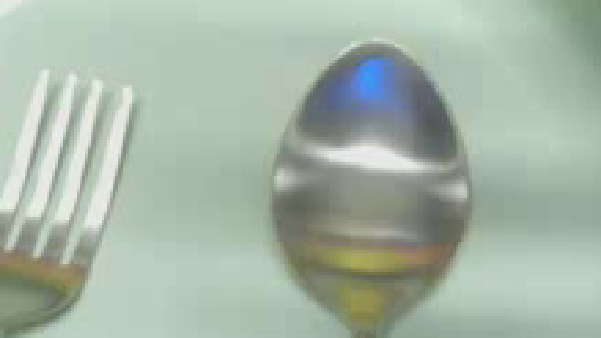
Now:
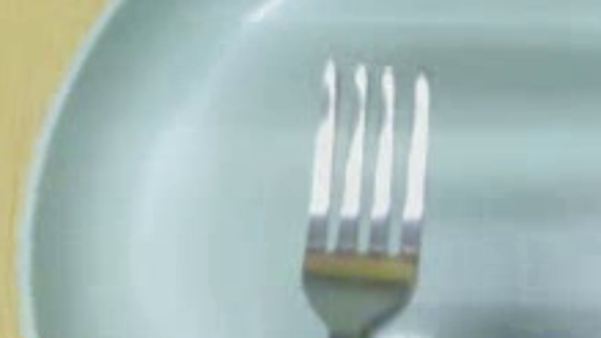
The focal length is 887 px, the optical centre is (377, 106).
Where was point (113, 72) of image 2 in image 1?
out of view
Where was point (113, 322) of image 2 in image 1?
out of view
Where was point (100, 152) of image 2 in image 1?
out of view
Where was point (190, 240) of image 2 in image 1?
out of view
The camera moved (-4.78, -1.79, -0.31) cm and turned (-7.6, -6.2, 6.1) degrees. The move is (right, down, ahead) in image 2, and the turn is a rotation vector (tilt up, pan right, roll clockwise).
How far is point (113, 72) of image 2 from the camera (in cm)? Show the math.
Match in image 1: out of view, so can't triangulate
Estimated depth ≈ 19.1 cm
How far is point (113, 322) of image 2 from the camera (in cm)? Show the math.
Match in image 1: out of view, so can't triangulate
Estimated depth ≈ 18.1 cm
